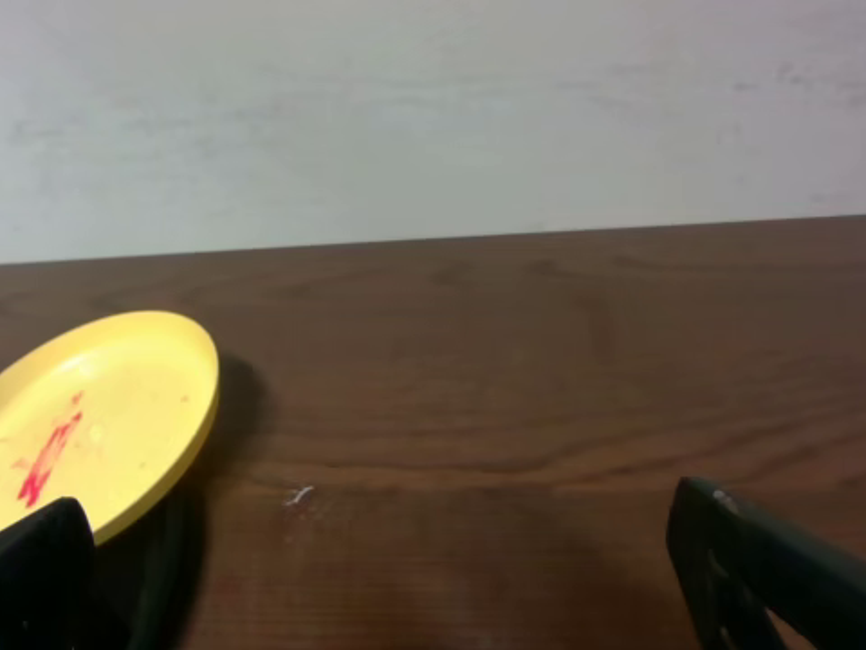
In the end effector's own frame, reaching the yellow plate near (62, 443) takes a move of 7.4 in left, 5.8 in down and 8.8 in forward.
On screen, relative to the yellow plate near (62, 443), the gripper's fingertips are lower.
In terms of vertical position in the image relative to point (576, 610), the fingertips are further up.
